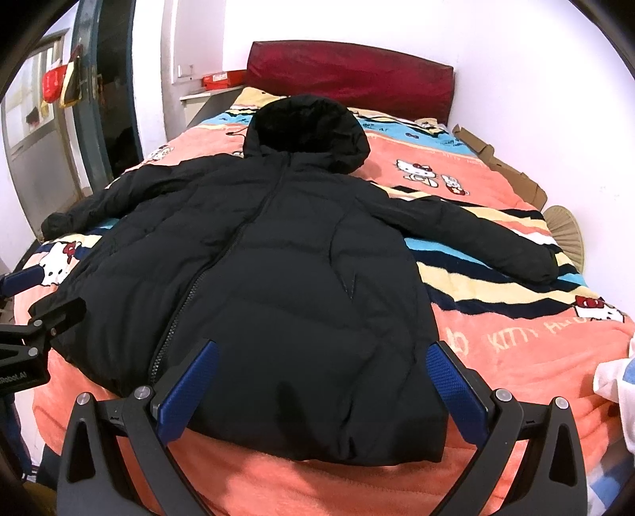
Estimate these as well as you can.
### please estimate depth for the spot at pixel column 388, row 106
136.2 cm

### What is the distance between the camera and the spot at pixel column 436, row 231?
39.0 cm

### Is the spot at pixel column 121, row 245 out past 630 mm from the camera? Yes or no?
No

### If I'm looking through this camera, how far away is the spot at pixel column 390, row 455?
14.9 cm

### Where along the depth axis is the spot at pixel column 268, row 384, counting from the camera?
17.0 cm

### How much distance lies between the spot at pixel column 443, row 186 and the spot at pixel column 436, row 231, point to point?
38.3 cm

